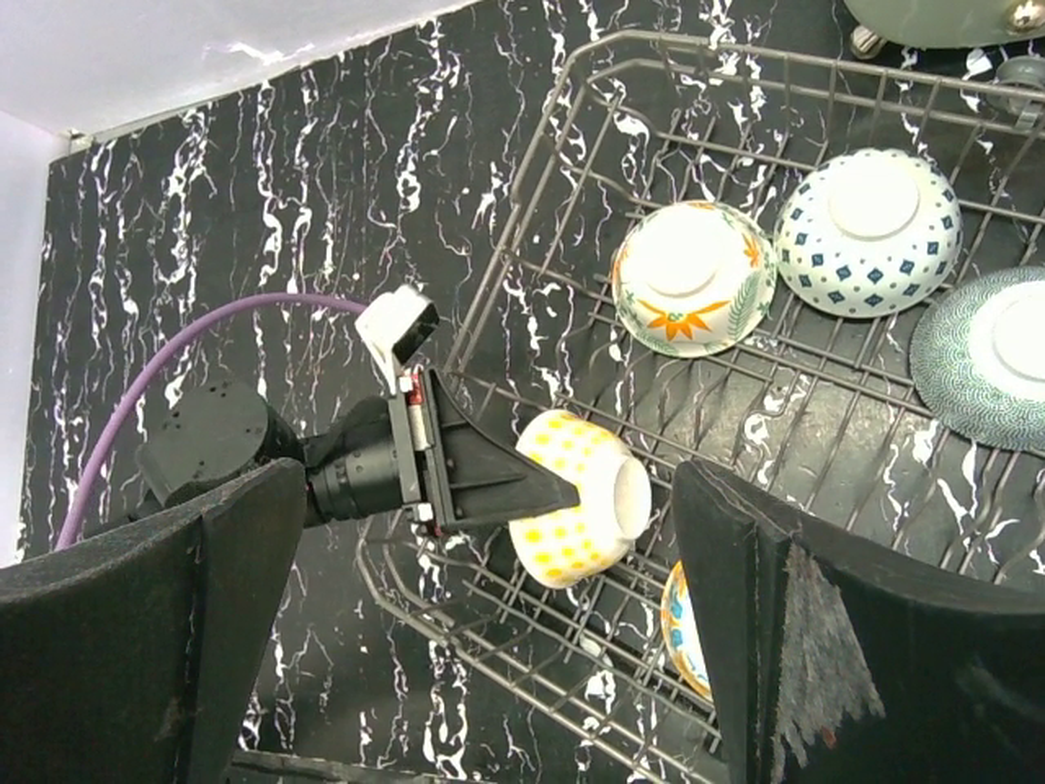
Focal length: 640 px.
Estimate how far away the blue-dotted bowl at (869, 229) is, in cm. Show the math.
Physical size ≈ 10.8 cm
Edge pixels: (867, 149), (867, 317)
Apparent size = 317 - 149 = 168 px
Depth = focal length * physical size / apparent size = 640 * 10.8 / 168 = 41.1 cm
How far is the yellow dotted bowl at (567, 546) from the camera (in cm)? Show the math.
Physical size ≈ 10.0 cm
Edge pixels: (575, 582), (588, 423)
Apparent size = sqrt((588 - 575)^2 + (582 - 423)^2) = 160 px
Depth = focal length * physical size / apparent size = 640 * 10.0 / 160 = 40.0 cm
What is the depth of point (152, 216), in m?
0.76
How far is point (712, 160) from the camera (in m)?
0.51
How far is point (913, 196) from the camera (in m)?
0.39
